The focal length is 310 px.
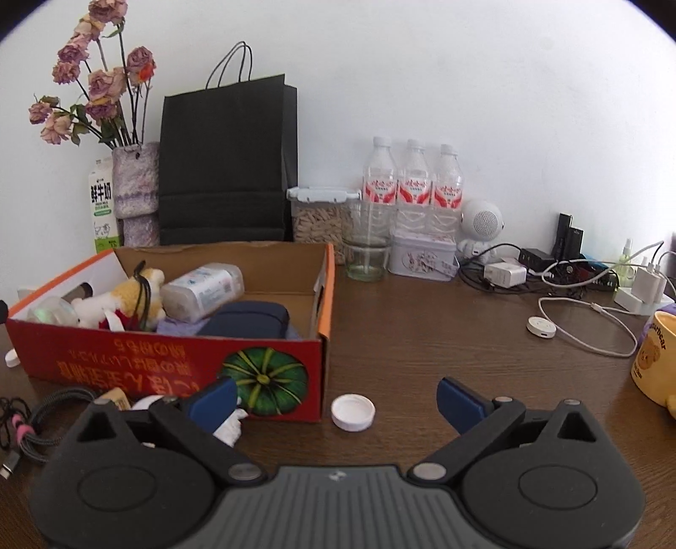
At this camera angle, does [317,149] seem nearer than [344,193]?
No

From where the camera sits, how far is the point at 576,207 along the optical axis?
0.530 m

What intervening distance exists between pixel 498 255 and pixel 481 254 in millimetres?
60

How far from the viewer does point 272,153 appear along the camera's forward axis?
452 millimetres

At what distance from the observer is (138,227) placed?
0.533m

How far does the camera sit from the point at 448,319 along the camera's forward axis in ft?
1.198

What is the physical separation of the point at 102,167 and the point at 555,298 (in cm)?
93.3

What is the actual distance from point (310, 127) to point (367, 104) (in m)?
0.119

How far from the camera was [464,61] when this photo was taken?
44.1cm

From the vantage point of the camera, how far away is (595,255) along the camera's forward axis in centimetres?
56.6

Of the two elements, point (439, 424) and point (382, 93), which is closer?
point (439, 424)

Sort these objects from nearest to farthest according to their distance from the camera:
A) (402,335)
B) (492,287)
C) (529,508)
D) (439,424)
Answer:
(529,508), (439,424), (402,335), (492,287)

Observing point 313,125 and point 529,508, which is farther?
point 313,125

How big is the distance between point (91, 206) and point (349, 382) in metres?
0.685

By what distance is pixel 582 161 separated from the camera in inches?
19.04

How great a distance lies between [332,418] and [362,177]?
0.479 metres

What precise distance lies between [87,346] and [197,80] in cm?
61.0

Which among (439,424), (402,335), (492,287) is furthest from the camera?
(492,287)

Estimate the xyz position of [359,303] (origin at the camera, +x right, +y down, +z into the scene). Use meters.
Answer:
(0.026, -0.003, 0.400)

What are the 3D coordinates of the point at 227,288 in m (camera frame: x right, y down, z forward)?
(-0.129, -0.019, 0.348)

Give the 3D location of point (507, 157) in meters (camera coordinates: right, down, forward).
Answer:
(0.337, -0.297, 0.514)

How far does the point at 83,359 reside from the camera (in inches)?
7.29

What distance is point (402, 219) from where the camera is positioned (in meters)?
0.535
